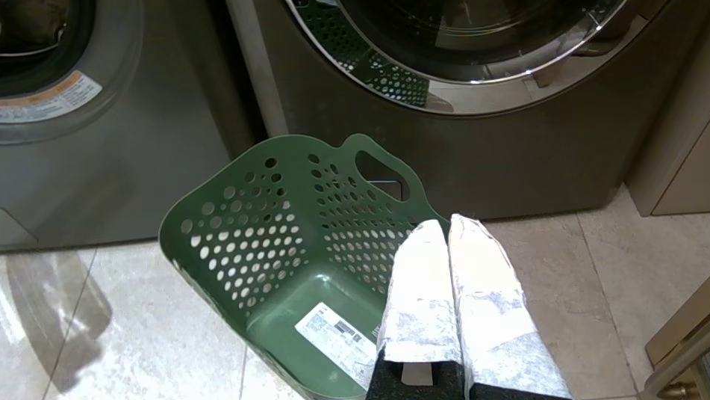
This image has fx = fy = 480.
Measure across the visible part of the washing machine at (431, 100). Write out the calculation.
True span ~ 63.6 cm
Opposite edges: (258, 100), (663, 100)
Apparent span = 663 - 258 = 405 px
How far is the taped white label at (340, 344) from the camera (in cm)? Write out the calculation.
True span ~ 6.6 cm
Opposite edges: (329, 358), (355, 329)
Apparent span = sqrt((355 - 329)**2 + (358 - 329)**2) = 39 px
Depth = focal length * true span / apparent span = 480 * 6.6 / 39 = 81.2 cm
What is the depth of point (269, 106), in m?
0.736
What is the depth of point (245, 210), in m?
0.724
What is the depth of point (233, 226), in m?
0.721
